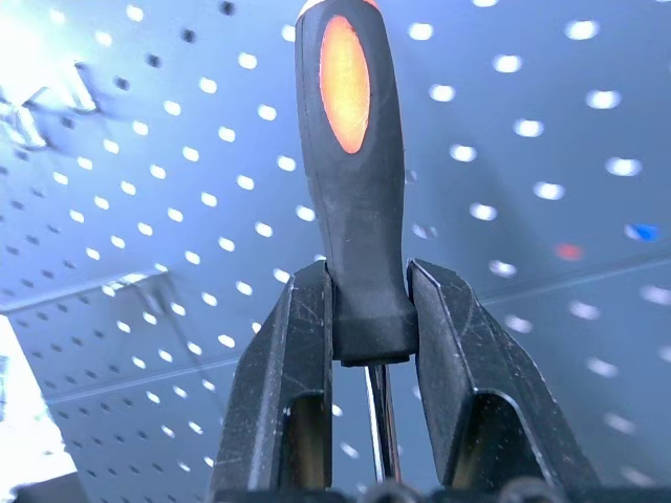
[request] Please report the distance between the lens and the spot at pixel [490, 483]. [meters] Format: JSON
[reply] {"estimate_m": 0.064}
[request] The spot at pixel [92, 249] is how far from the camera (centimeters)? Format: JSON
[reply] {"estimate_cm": 23.3}
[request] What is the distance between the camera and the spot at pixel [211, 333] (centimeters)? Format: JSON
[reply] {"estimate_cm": 22.4}
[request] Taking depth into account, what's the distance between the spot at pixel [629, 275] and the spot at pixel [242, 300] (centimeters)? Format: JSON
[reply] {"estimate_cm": 17.0}
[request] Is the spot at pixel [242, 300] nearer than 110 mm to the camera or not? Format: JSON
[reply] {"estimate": false}
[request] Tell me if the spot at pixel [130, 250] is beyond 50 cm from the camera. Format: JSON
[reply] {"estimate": false}
